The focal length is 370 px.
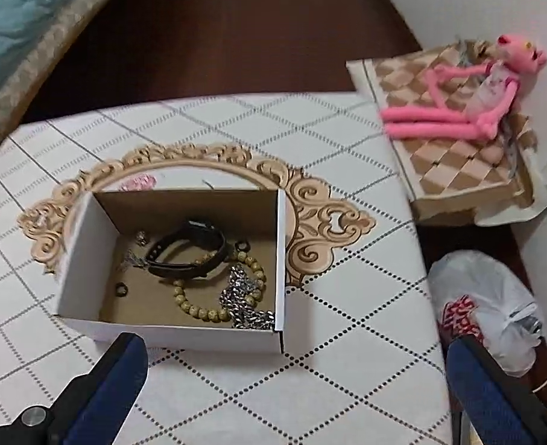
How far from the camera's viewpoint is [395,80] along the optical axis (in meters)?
0.817

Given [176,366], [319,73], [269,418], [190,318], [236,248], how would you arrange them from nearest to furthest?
1. [269,418]
2. [176,366]
3. [190,318]
4. [236,248]
5. [319,73]

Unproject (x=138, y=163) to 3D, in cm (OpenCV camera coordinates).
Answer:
(-16.1, -7.0, 42.0)

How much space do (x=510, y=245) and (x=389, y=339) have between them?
65.0 centimetres

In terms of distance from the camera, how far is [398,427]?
0.838ft

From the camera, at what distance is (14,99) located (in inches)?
23.49

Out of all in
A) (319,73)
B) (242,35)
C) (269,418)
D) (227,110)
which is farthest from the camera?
(242,35)

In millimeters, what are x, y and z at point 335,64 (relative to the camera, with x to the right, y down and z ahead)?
(221, -581, 1266)

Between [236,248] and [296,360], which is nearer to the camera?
[296,360]

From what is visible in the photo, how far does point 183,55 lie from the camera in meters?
1.333

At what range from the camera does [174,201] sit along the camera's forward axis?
1.043 ft

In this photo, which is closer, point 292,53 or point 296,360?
point 296,360

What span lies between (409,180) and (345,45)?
0.909 m

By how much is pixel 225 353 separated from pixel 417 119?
659 mm

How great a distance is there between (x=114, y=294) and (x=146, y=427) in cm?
12.8

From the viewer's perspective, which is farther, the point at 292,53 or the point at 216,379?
the point at 292,53

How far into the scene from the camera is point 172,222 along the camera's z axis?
342 mm

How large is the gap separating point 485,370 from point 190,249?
302 millimetres

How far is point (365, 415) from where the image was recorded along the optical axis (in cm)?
26.4

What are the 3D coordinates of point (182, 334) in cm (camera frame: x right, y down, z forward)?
(-6.6, 8.0, 25.3)

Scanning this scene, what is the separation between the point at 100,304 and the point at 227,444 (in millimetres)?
171

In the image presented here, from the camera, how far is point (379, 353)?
0.958 ft

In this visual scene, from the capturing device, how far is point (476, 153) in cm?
70.2
